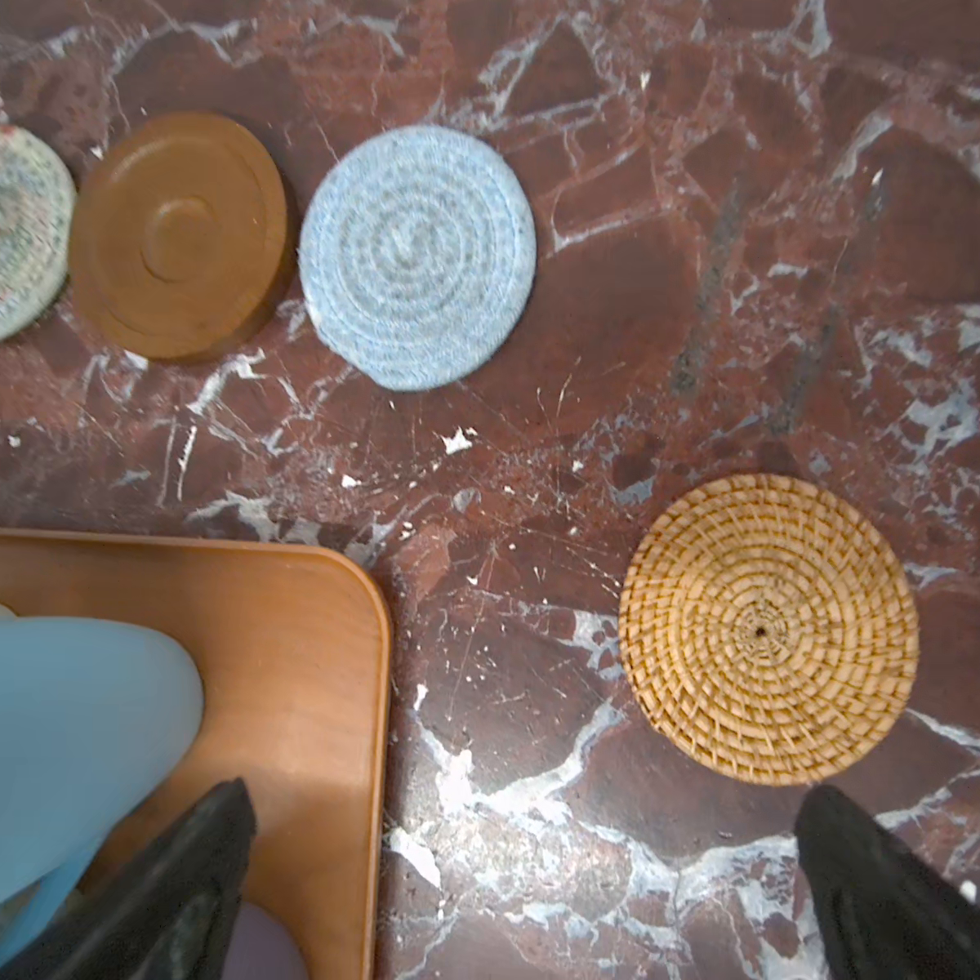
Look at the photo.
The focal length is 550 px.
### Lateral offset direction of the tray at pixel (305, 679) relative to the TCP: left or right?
Left.

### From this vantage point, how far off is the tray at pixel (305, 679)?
23.1 centimetres.

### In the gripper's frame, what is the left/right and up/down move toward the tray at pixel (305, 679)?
Left 8.5 centimetres, then down 8.1 centimetres.

